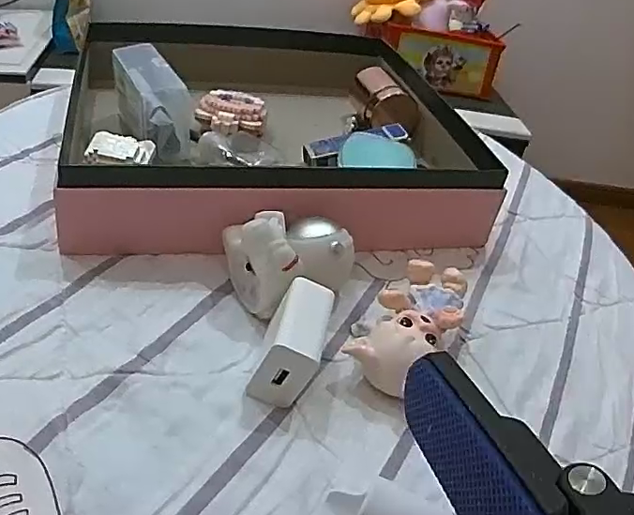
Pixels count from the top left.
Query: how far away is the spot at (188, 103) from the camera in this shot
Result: 36.5 cm
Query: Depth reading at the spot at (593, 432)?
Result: 28.6 cm
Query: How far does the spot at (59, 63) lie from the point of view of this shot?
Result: 116.4 cm
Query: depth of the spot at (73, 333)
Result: 26.7 cm
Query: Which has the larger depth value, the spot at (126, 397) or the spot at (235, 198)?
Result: the spot at (235, 198)
